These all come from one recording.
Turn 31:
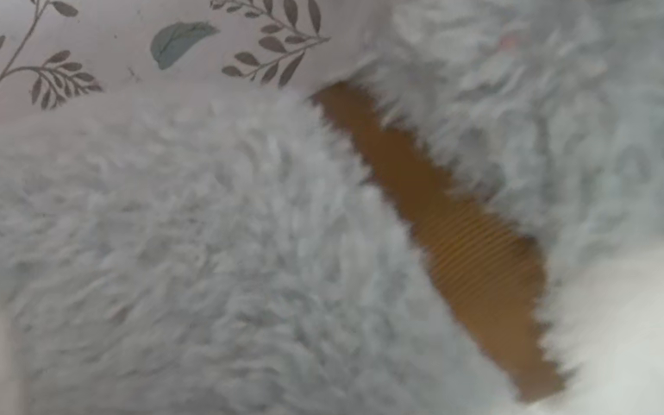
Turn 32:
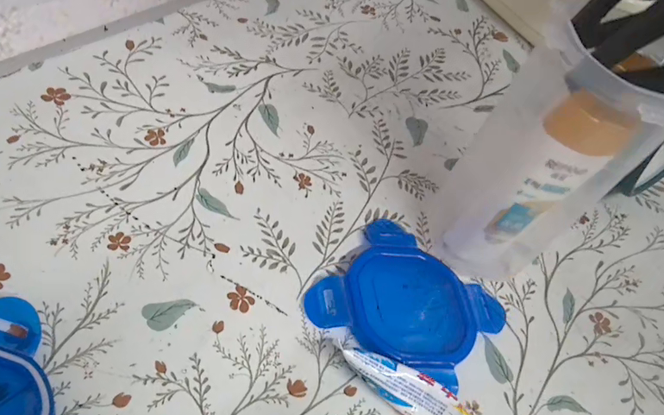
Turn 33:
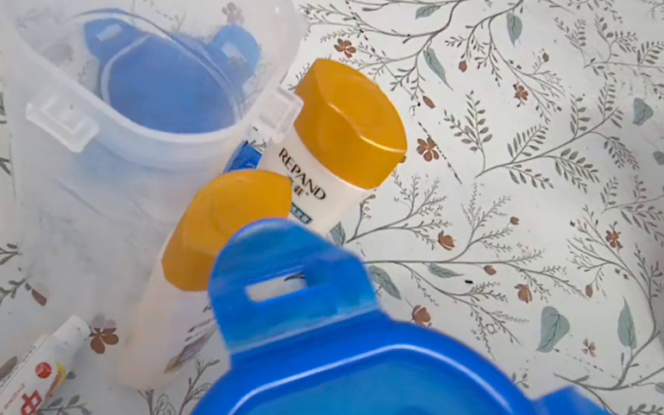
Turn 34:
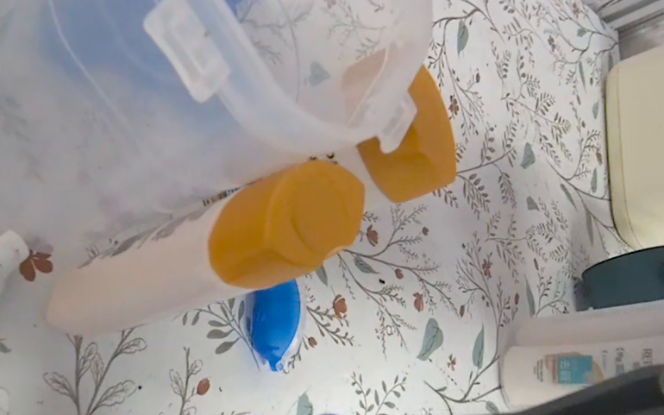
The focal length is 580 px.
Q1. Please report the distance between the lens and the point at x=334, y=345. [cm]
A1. Approximately 30.0 centimeters.

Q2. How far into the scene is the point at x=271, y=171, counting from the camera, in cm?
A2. Looks like 13.8 centimeters.

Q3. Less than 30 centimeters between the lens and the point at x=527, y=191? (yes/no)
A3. No.

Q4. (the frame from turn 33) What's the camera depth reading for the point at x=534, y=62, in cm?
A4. Estimated at 47.3 centimeters.

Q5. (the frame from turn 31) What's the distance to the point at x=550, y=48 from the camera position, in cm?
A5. Close to 8.9 centimeters.

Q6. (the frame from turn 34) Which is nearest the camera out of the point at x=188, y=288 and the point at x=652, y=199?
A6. Going with the point at x=188, y=288.

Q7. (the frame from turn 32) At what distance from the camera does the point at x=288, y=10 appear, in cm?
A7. It's 52.0 centimeters away.

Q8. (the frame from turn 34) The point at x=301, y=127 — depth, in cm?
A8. Close to 12.2 centimeters.

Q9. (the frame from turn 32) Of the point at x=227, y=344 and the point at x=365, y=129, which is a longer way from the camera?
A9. Looks like the point at x=365, y=129.

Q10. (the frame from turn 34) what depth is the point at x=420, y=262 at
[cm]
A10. Looks like 37.1 centimeters.

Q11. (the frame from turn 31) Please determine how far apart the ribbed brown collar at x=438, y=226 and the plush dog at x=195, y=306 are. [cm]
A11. roughly 3.8 centimeters

